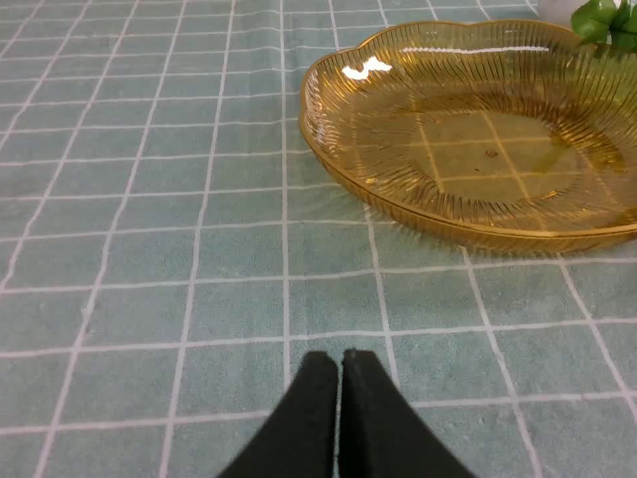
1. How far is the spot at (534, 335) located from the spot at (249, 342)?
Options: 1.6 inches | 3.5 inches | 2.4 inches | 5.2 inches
5.2 inches
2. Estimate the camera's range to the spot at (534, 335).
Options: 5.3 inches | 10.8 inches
10.8 inches
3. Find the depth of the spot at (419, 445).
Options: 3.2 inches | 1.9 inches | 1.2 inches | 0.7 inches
3.2 inches
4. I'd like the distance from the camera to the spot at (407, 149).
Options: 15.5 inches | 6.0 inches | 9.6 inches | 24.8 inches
15.5 inches
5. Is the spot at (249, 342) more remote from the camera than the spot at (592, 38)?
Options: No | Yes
No
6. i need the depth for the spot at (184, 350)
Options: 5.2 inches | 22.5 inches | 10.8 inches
10.8 inches
